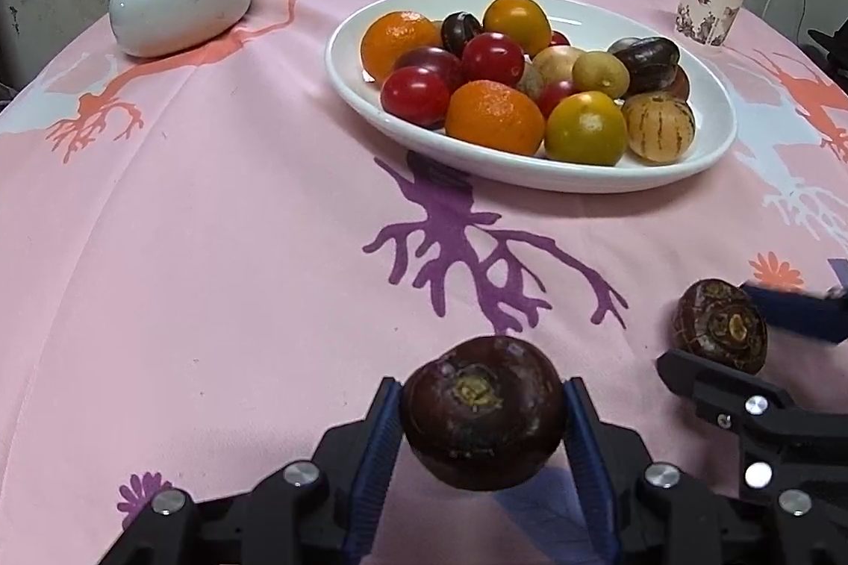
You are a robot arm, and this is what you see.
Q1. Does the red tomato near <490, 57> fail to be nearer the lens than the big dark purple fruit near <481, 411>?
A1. Yes.

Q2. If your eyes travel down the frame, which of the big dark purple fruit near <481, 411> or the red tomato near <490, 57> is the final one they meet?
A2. The big dark purple fruit.

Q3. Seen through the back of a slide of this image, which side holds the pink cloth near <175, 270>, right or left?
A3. Right.

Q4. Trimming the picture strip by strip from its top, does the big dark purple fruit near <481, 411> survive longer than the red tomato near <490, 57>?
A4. Yes.

